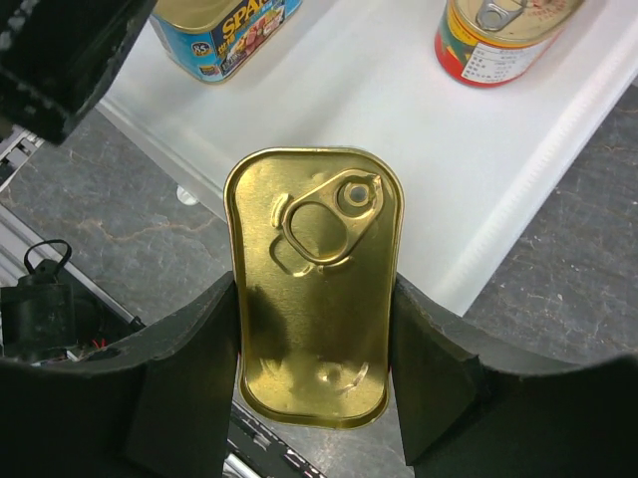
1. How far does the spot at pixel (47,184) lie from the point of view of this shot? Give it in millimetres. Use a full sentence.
The distance from the camera to the spot at pixel (47,184) is 549 millimeters.
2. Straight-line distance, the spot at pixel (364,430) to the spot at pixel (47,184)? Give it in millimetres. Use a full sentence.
The segment joining the spot at pixel (364,430) and the spot at pixel (47,184) has a length of 550 millimeters.
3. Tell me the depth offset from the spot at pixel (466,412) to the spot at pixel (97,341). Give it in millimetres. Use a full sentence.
How much farther the spot at pixel (97,341) is than the spot at pixel (466,412) from the camera: 426 millimeters.
